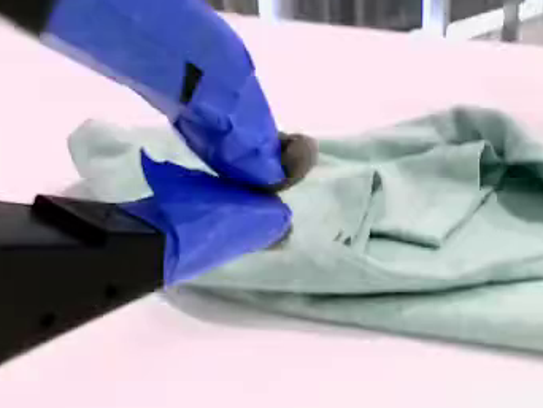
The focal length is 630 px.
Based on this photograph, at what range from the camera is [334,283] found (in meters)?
0.164

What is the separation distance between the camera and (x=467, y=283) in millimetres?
162

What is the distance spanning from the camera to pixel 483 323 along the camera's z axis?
15.4cm

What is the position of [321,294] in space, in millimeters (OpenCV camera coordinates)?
(14, 25, 173)

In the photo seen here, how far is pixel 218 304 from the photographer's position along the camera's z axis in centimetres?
18.2

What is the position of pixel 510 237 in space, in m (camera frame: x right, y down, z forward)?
(0.075, 0.010, 0.190)

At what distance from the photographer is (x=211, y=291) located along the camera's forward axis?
186 mm

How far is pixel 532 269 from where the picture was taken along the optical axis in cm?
16.4

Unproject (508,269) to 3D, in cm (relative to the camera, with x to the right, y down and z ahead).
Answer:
(6.4, 1.8, 16.3)

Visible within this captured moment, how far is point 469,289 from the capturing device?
0.163 metres

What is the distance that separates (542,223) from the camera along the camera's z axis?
0.646 feet

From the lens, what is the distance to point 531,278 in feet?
0.539
